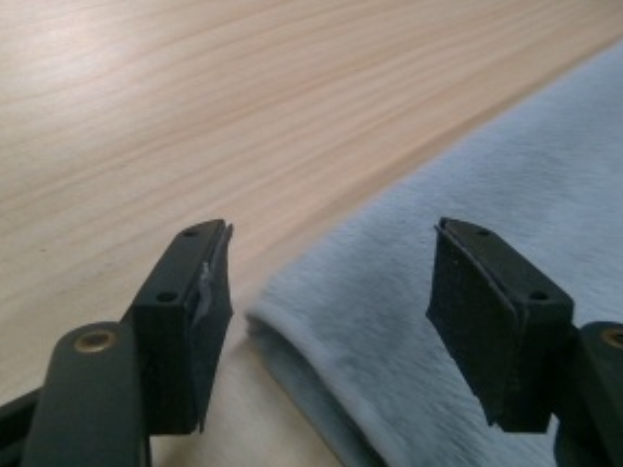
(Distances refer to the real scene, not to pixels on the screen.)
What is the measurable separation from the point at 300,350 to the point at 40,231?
3.32 inches

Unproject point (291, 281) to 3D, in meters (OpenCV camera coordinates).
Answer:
(-0.005, 0.011, 0.112)

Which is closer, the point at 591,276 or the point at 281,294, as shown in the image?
the point at 281,294

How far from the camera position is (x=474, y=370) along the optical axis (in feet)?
0.282

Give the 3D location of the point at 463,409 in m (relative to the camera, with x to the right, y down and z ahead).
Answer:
(0.033, 0.038, 0.105)

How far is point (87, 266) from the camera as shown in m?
0.128

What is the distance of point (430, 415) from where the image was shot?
0.101m

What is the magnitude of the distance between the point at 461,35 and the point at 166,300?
229 mm

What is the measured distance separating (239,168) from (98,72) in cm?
6.6

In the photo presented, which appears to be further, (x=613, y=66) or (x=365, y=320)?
(x=613, y=66)

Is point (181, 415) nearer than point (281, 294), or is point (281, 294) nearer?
point (181, 415)

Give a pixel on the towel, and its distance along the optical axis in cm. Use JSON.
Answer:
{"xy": [304, 335], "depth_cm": 10.0}

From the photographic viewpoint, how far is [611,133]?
0.692 ft

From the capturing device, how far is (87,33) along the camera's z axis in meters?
0.179

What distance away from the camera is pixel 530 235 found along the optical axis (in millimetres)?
166

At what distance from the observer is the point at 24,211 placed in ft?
0.431

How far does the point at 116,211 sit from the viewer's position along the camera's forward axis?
13.9 cm

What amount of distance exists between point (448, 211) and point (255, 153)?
0.225ft
